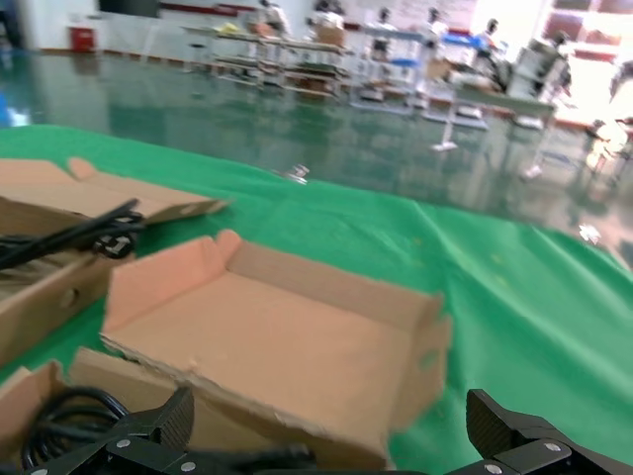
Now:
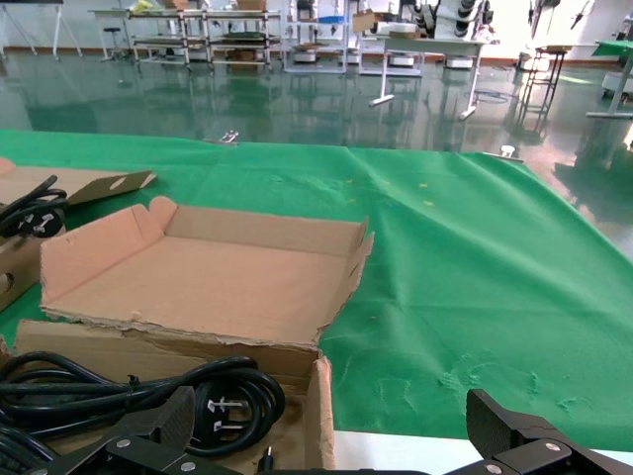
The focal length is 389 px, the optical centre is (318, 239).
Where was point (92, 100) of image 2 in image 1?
[167, 107]
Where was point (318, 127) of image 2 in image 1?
[376, 164]
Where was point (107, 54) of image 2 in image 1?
[187, 67]
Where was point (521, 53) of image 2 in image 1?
[597, 121]
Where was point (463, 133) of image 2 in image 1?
[522, 191]
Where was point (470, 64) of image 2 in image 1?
[539, 124]
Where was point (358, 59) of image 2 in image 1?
[424, 104]
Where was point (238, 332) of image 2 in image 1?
[298, 410]
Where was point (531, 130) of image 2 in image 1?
[598, 201]
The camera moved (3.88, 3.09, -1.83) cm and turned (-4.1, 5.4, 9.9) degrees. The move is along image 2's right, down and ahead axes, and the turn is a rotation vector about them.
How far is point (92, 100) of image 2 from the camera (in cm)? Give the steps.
In image 1: (167, 107)
Lens distortion: small
Corrected for the turn = (167, 107) rotated by (4.1, -5.4, -9.9) degrees = (94, 102)
Disparity in x = 94 - 92 = 2 px, too small to triangulate
Estimated depth ≈ 359.0 cm
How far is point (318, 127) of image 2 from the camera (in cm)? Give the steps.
In image 1: (376, 164)
Lens distortion: small
Corrected for the turn = (376, 164) rotated by (4.1, -5.4, -9.9) degrees = (324, 130)
Disparity in x = 324 - 318 = 6 px, too small to triangulate
Estimated depth ≈ 293.0 cm
